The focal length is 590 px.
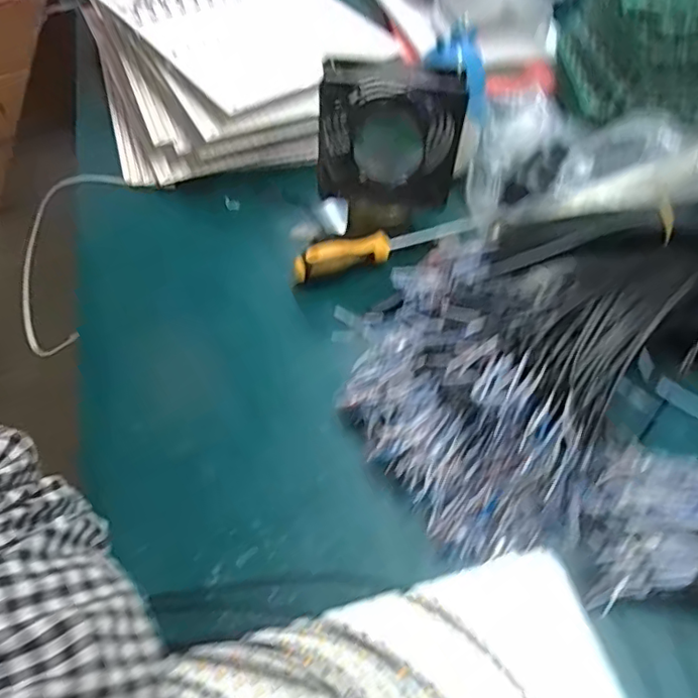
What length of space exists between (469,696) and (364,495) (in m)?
0.14

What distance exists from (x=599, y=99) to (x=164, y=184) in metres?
0.46

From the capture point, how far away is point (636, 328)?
402 millimetres

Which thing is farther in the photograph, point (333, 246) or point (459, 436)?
point (333, 246)

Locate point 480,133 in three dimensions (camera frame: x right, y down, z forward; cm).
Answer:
(13.1, -21.3, 58.5)

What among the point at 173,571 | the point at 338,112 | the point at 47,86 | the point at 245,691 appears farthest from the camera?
the point at 47,86

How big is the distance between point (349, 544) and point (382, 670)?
85 millimetres

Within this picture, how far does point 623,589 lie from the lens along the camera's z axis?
34.6 centimetres

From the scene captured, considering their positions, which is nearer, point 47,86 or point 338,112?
point 338,112

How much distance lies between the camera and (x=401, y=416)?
41.8cm

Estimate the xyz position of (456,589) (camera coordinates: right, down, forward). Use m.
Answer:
(0.062, 0.139, 0.341)

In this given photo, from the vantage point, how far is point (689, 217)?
1.460ft

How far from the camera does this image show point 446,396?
40.8 centimetres

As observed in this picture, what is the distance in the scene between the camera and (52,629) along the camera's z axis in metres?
0.26

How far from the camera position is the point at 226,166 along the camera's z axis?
0.60 metres

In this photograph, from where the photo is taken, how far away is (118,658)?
26.3cm

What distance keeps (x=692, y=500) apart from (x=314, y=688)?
0.25m

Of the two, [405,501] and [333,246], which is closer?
[405,501]

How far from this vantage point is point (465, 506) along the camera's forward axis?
0.39 meters

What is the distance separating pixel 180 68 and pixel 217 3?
14.1cm

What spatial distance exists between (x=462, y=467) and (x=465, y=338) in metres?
0.09

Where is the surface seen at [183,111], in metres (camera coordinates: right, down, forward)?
(-0.167, -0.239, 0.592)

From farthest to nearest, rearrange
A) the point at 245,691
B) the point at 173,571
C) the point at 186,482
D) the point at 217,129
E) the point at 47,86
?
the point at 47,86 → the point at 217,129 → the point at 186,482 → the point at 173,571 → the point at 245,691
